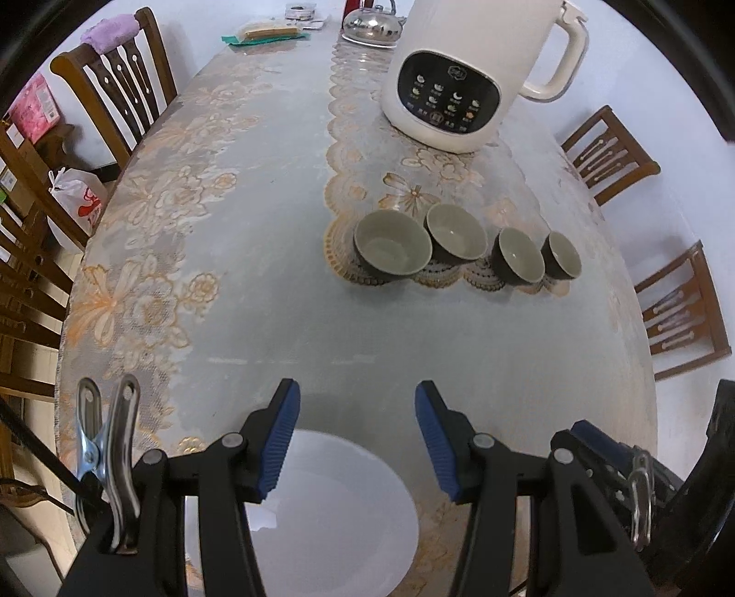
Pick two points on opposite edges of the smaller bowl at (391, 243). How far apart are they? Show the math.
Actual size: about 5.7 cm
Opposite edges: (371, 212), (413, 274)
Size in pixels = sqrt((413 - 371)^2 + (274 - 212)^2) = 75 px
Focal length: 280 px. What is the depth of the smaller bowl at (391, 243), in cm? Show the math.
Distance from the camera = focal length * actual size / size in pixels = 280 * 5.7 / 75 = 21.3 cm
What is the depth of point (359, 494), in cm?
14.5
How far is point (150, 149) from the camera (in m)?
0.235
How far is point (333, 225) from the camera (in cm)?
23.5
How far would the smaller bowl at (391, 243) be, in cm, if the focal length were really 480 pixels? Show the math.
Distance from the camera = focal length * actual size / size in pixels = 480 * 5.7 / 75 = 36.5 cm
